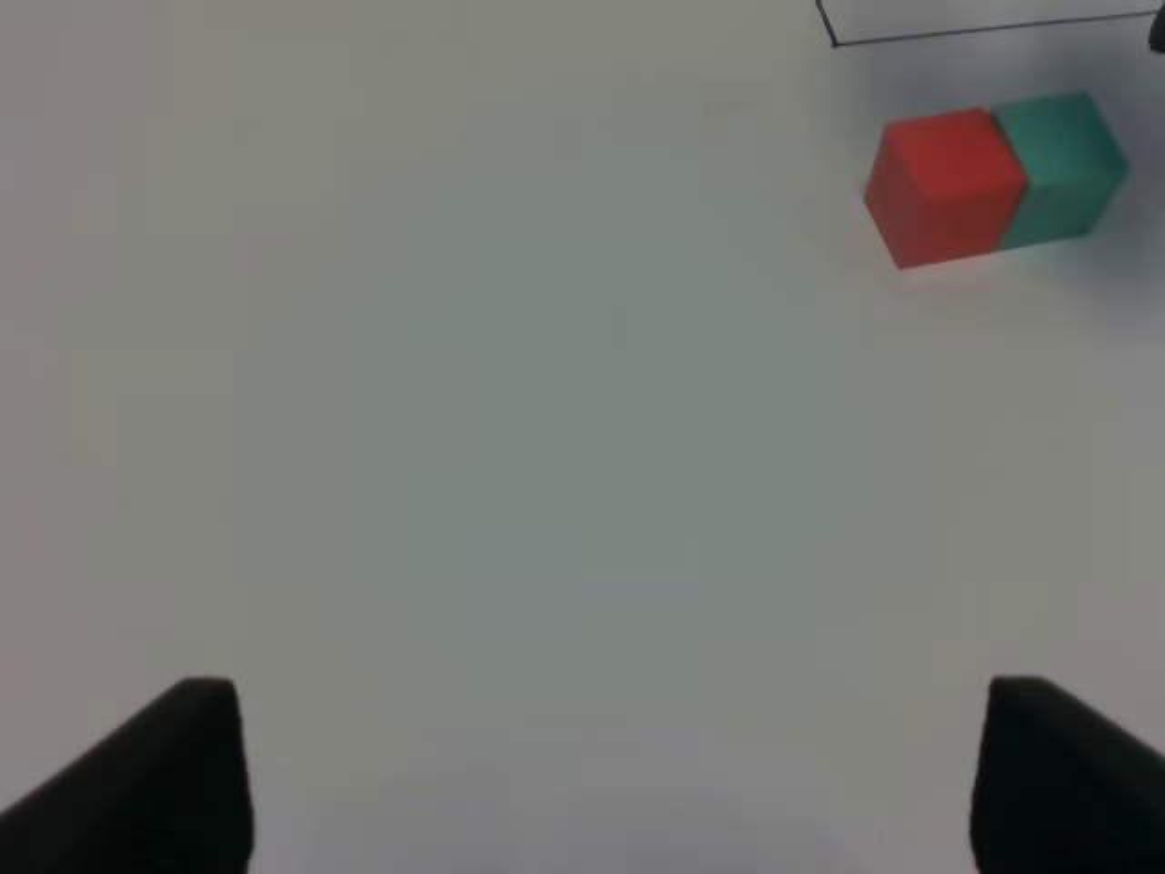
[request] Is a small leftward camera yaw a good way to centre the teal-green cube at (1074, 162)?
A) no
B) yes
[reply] A
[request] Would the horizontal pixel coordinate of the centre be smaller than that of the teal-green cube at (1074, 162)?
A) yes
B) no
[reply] A
